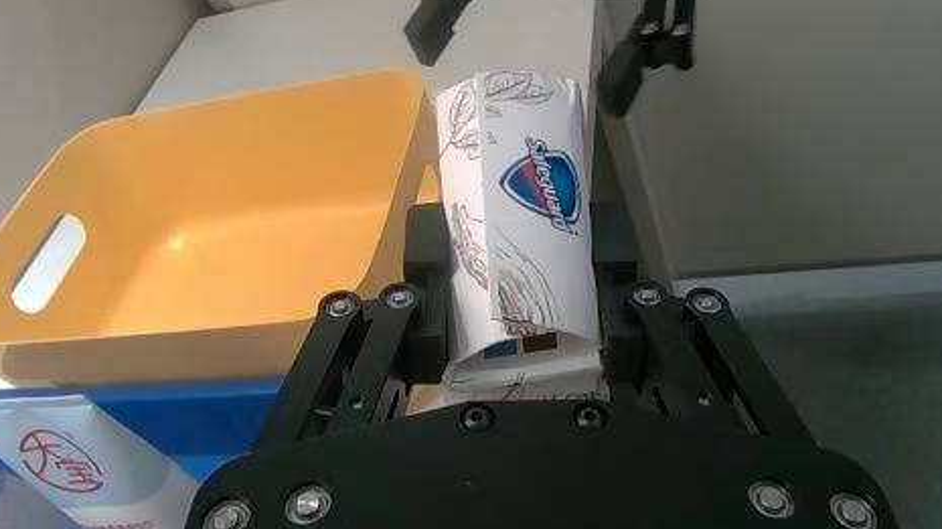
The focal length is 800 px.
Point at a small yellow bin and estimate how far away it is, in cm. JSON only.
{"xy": [177, 246], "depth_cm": 65.3}
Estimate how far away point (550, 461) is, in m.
0.109
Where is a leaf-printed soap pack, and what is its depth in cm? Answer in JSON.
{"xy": [511, 126], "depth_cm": 16.7}
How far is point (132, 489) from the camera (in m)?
0.336
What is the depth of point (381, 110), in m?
0.538
